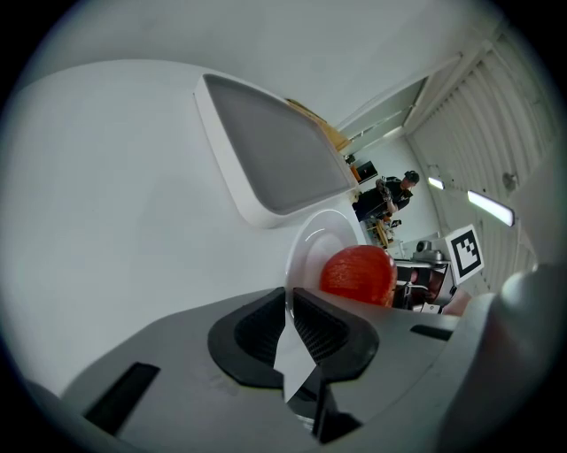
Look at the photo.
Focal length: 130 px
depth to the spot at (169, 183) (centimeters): 9.2
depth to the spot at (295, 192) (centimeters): 19.0
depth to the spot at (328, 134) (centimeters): 114.4
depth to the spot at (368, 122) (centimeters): 177.3
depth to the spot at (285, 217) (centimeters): 12.7
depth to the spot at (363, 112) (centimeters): 99.3
